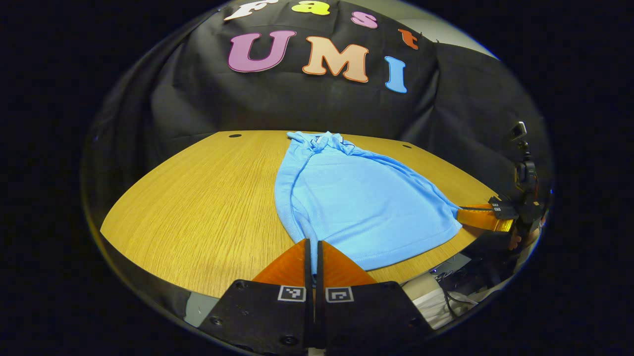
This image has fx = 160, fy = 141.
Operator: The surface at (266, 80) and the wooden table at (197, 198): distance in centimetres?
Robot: 65.9 centimetres.
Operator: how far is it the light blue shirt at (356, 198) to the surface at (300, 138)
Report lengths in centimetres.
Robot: 33.8 centimetres.
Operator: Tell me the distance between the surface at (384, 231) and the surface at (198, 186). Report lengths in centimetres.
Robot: 30.3 centimetres.
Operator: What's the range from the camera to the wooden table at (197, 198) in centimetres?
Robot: 19.2 centimetres.
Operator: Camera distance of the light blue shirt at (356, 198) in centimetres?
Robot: 24.4 centimetres.
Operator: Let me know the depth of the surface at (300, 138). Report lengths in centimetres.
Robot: 49.7 centimetres.
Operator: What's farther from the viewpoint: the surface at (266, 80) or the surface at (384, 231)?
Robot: The surface at (266, 80).
